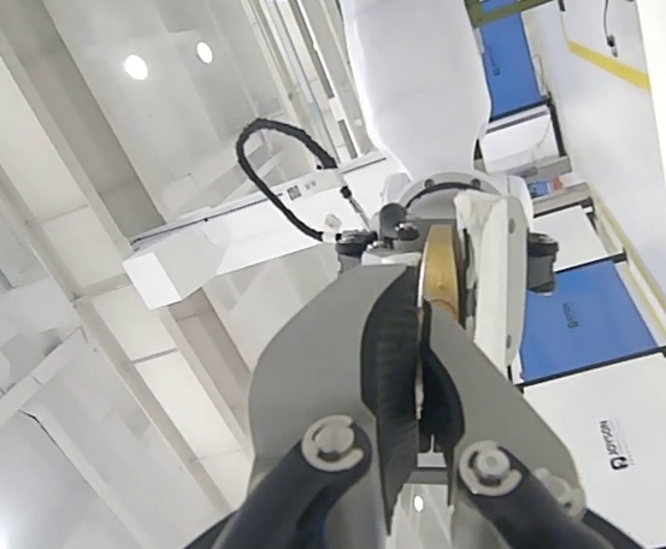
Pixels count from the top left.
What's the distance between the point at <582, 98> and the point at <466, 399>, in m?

About 4.95 meters

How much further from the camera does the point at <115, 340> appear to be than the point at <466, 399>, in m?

About 4.06 meters

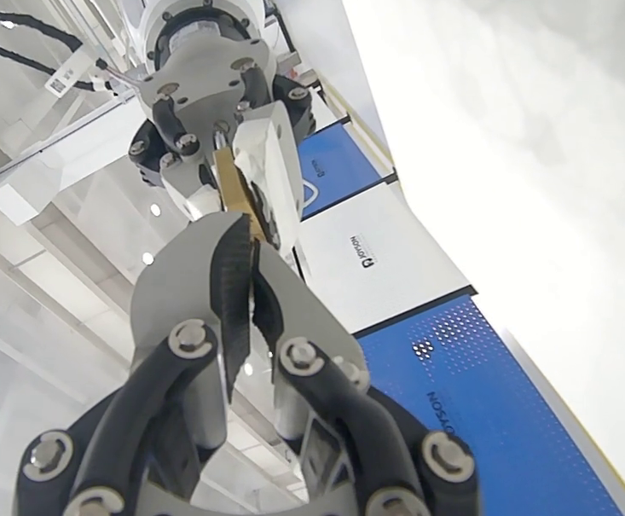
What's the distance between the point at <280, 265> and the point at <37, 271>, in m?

About 4.48 meters

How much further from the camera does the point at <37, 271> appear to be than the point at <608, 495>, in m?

About 1.88 meters

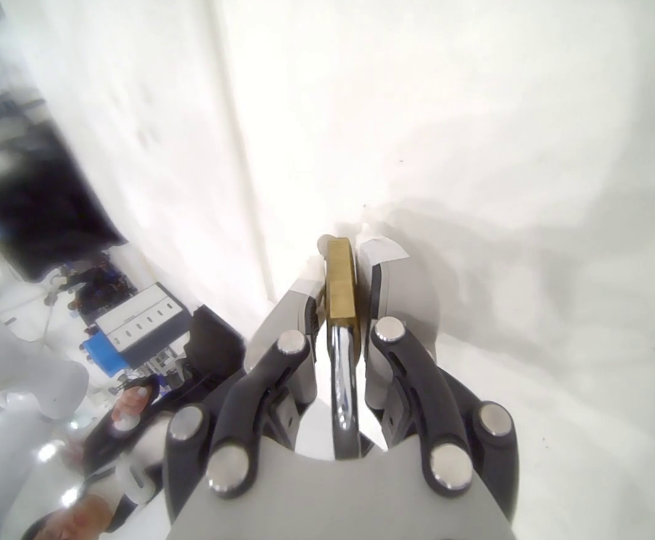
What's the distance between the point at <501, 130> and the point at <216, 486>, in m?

About 0.10 meters

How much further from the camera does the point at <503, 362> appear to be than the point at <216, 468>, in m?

About 0.06 meters

